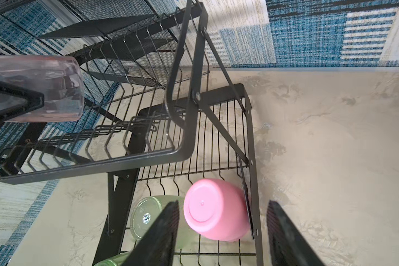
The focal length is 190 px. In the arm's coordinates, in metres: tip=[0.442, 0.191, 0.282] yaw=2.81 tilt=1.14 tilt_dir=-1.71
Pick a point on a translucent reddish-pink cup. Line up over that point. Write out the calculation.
Translucent reddish-pink cup: at (33, 89)
Where the gripper would land: (283, 241)
Error right in the picture ≈ -0.227 m
Error up in the picture ≈ 0.133 m
Picture right, in the arm's axes = (cos(yaw), sin(yaw)) = (cos(2.81), sin(2.81)) = (-0.946, 0.326)
Picture up, in the arm's axes = (-sin(yaw), cos(yaw)) = (-0.326, -0.946)
Move = error right × picture right + error up × picture up = -0.227 × (-0.946, 0.326) + 0.133 × (-0.326, -0.946) = (0.171, -0.200) m
Goal = tip + move = (0.442, 0.191) + (0.171, -0.200) = (0.613, -0.009) m
Length of the move = √(0.171² + (-0.200)²) = 0.263 m
Lined up to begin with (within 0.02 m)? 0.263 ≥ 0.02, so no
